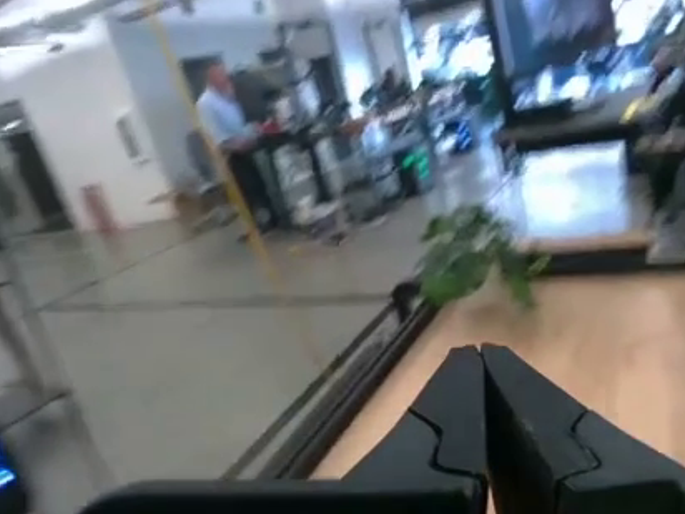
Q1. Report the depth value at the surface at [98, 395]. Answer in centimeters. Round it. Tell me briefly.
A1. The surface at [98, 395] sits 260 centimetres from the camera.

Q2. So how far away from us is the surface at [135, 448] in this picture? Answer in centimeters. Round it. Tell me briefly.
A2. Along the camera's viewing axis, the surface at [135, 448] is 208 centimetres out.

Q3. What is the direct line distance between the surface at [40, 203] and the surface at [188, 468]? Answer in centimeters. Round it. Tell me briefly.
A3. Straight-line distance, the surface at [40, 203] to the surface at [188, 468]: 412 centimetres.

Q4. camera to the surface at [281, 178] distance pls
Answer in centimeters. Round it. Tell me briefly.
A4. Looking through the camera, the surface at [281, 178] is about 421 centimetres away.

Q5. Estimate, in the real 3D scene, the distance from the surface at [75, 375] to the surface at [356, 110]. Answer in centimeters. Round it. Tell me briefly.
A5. The surface at [356, 110] lies at a distance from the surface at [75, 375] of about 271 centimetres.

